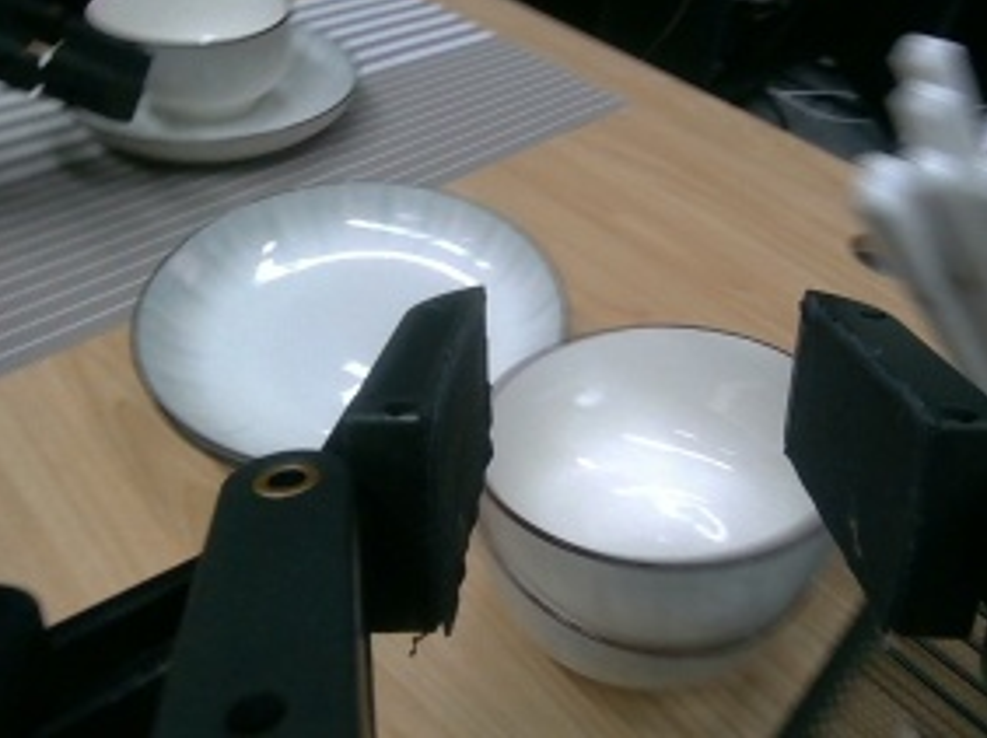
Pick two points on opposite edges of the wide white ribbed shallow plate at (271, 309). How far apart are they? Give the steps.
Actual size ≈ 17.8 cm
Edge pixels: (146, 380), (520, 231)
Size in pixels = √((520 − 146)² + (380 − 231)²) = 403 px
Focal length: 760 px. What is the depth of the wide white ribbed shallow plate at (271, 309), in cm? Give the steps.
Depth = focal length × actual size ÷ size in pixels = 760 × 17.8 ÷ 403 = 33.6 cm
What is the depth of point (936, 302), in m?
0.142
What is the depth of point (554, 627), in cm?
21.6
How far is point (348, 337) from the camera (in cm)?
35.8
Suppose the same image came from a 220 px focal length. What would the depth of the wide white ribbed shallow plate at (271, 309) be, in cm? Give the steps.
Depth = focal length × actual size ÷ size in pixels = 220 × 17.8 ÷ 403 = 9.7 cm
